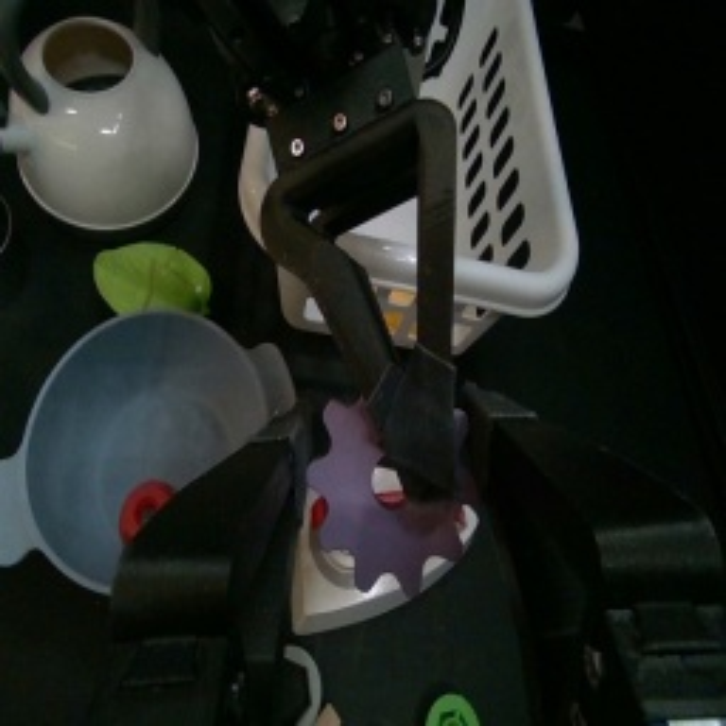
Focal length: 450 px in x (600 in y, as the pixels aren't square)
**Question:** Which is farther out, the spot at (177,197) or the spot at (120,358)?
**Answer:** I'd go with the spot at (177,197).

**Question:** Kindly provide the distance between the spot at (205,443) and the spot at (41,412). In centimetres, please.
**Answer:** The distance is about 9 cm.

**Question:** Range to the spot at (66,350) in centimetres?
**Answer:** Approximately 29 cm.

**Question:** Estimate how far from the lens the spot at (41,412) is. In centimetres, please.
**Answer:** It's roughly 23 cm from the lens.

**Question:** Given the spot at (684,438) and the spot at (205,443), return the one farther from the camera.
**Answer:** The spot at (684,438), by depth.

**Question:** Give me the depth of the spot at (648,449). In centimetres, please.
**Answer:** Maybe 37 cm.

